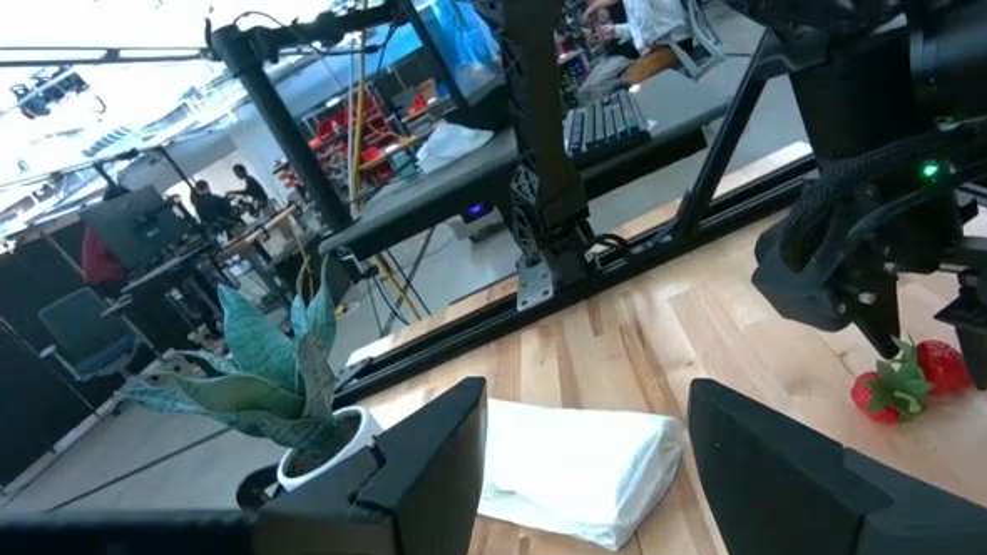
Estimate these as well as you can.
The off-center distance of the strawberry at pixel 942,365 from the gripper centerline is 23.1 cm right.
Depth-wise, along the approach, the strawberry at pixel 942,365 lies in front of the fingers by 19.5 cm.
